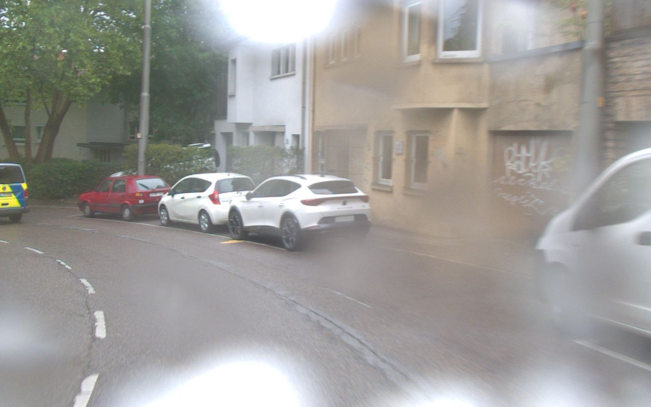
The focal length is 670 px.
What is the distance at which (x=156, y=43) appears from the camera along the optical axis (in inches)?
1262

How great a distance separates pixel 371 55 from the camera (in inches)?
716

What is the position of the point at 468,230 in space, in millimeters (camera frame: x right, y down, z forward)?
(3162, 581, 14970)

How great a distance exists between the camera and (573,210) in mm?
6830

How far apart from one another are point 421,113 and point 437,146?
1002 mm

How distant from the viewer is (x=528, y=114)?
13287 mm

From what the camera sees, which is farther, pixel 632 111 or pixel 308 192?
pixel 308 192

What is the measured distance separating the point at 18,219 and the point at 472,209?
14693 millimetres

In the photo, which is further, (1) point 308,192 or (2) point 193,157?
(2) point 193,157

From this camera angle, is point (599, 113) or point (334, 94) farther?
point (334, 94)

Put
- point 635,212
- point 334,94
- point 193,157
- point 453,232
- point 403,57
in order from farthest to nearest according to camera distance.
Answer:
point 193,157 → point 334,94 → point 403,57 → point 453,232 → point 635,212

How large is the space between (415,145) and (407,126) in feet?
1.65

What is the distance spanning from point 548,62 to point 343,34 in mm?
8521

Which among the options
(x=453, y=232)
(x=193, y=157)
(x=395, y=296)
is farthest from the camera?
(x=193, y=157)

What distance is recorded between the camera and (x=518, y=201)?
45.4 ft

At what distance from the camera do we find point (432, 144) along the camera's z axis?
15.5 meters

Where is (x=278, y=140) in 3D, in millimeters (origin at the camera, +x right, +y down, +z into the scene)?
(-1676, -2136, 23951)

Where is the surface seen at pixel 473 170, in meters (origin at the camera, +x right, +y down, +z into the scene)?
(3.26, -0.70, 14.86)

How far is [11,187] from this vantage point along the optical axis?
2127 centimetres

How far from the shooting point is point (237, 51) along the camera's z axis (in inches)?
1084

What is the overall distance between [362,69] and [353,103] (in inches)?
40.1

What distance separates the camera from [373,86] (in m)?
18.1

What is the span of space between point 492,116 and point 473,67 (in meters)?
1.07
